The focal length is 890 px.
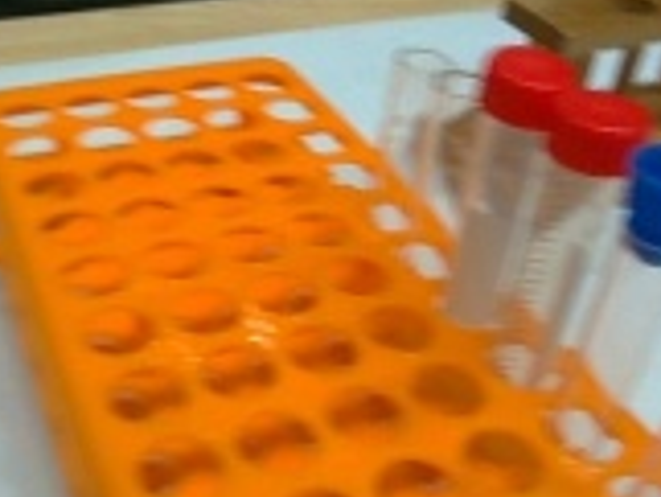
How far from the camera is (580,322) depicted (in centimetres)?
21.0

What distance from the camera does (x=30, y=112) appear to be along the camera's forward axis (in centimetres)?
30.3

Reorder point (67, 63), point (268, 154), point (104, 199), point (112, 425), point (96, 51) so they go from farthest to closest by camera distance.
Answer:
point (96, 51) > point (67, 63) > point (268, 154) > point (104, 199) > point (112, 425)

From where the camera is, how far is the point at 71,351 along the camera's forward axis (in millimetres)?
213

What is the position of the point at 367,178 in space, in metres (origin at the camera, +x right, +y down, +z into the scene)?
(0.012, -0.023, 0.297)

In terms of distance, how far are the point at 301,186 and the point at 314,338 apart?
0.07 meters

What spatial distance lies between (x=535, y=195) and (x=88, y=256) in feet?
0.39

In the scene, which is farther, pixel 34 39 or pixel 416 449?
pixel 34 39

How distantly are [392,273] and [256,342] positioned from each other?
0.05 m

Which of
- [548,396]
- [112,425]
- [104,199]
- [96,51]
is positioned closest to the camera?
[112,425]

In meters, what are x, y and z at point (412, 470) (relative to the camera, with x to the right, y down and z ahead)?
(0.018, 0.049, 0.202)

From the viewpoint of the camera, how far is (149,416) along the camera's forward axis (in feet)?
0.67

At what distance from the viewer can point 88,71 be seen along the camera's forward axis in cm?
42.2

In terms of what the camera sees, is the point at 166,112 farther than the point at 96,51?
No

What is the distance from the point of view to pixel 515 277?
8.46 inches

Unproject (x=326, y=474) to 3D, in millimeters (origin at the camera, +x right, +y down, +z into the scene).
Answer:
(-1, 48, 195)

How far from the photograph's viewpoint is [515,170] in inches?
8.10

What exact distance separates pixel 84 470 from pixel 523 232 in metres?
0.11

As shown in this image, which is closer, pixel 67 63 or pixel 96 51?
pixel 67 63

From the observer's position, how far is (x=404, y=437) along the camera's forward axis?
0.20 meters

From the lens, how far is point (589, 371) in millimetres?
204

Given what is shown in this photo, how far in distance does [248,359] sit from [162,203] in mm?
69

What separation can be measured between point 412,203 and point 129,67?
0.21 meters
